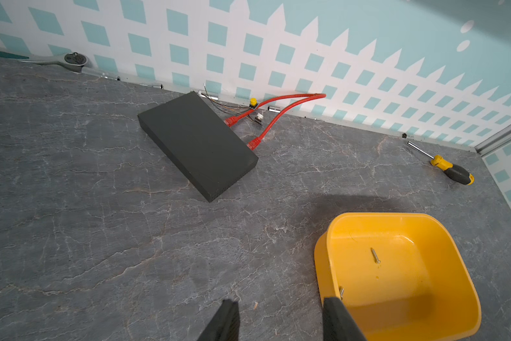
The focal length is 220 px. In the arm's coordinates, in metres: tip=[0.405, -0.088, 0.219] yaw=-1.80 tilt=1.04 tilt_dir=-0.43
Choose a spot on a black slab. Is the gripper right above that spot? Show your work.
Black slab: pixel (199, 145)
Spot straight below the gripper: (224, 323)
Error right in the image ≈ -0.066 m
Error up in the image ≈ 0.217 m
Image right, in the arm's axes = (cos(yaw), sin(yaw)) = (cos(-1.80), sin(-1.80)) = (-0.227, -0.974)
Image up, in the arm's axes = (-sin(yaw), cos(yaw)) = (0.974, -0.227)
Move = error right * image right + error up * image up = -0.066 * (-0.227, -0.974) + 0.217 * (0.974, -0.227) = (0.226, 0.015) m
Target = tip + move = (0.405, -0.088) + (0.226, 0.015) = (0.631, -0.073) m
Length of the move = sqrt(0.226^2 + 0.015^2) = 0.226 m
Lined up (within 0.02 m)? 0.226 >= 0.02, so no
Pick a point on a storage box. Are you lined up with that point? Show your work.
Storage box: pixel (384, 216)
Spot straight below the gripper: (224, 323)
Error right in the image ≈ 0.222 m
Error up in the image ≈ 0.134 m
Image right, in the arm's axes = (cos(yaw), sin(yaw)) = (cos(-1.80), sin(-1.80)) = (-0.227, -0.974)
Image up, in the arm's axes = (-sin(yaw), cos(yaw)) = (0.974, -0.227)
Move = error right * image right + error up * image up = 0.222 * (-0.227, -0.974) + 0.134 * (0.974, -0.227) = (0.080, -0.247) m
Target = tip + move = (0.405, -0.088) + (0.080, -0.247) = (0.485, -0.335) m
Length of the move = sqrt(0.080^2 + (-0.247)^2) = 0.260 m
Lined up (within 0.02 m)? 0.260 >= 0.02, so no
